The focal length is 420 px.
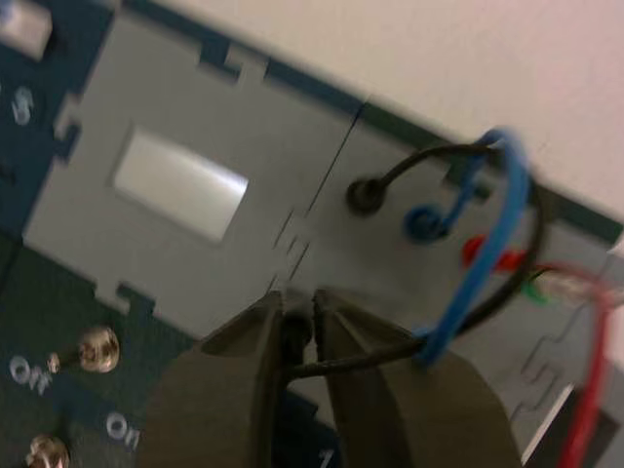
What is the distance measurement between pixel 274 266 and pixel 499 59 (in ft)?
0.35

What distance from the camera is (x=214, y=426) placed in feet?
0.22

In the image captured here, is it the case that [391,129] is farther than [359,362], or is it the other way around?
[391,129]

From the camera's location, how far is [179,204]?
153 millimetres

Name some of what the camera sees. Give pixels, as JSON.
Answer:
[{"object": "red lead", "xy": [597, 368]}, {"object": "black wire", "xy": [357, 358]}, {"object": "blue lead", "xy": [508, 216]}]

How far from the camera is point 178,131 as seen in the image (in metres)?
0.15

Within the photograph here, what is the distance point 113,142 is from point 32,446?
0.433 ft

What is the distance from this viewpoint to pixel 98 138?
0.500 ft

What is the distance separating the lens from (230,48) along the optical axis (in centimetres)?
14.9

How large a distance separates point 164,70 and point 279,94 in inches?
1.75

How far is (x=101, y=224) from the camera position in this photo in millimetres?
155

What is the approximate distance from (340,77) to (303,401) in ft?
0.40

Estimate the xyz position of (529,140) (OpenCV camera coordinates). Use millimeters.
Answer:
(75, -32, 150)

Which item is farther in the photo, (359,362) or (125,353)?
(125,353)

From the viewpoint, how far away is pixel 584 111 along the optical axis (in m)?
0.15

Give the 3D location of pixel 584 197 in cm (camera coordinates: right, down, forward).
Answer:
(9.3, -1.3, 15.1)

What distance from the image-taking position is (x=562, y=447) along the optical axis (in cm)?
15.4

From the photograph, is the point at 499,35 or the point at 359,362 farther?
the point at 499,35
